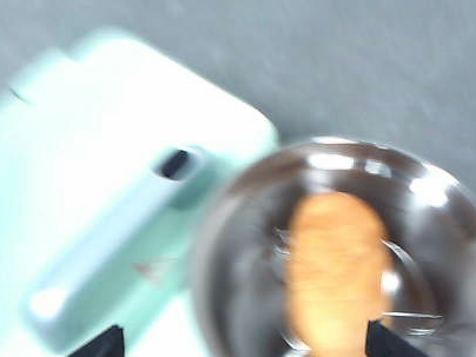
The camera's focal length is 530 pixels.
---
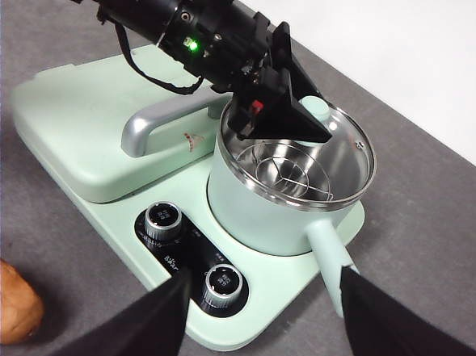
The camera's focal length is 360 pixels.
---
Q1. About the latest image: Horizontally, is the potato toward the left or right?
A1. left

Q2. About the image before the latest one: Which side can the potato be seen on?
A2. right

